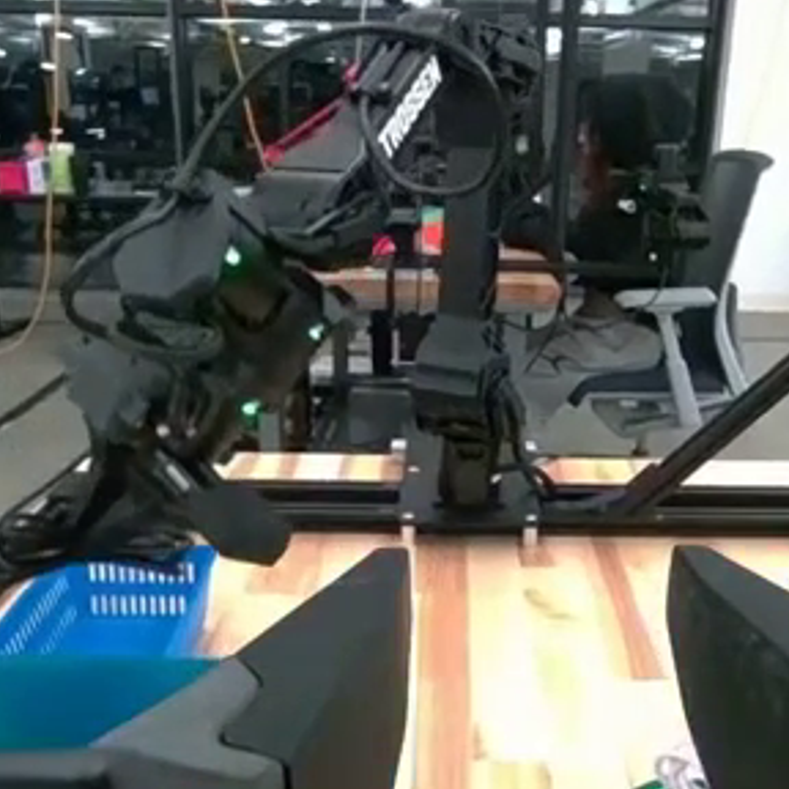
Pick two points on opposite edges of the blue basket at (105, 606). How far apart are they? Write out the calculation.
True span ≈ 12.2 cm
Edges: (15, 601), (206, 601)
Span in pixels = 206 − 15 = 191 px
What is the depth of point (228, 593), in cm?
69.6
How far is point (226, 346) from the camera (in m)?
0.477
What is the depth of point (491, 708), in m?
0.569
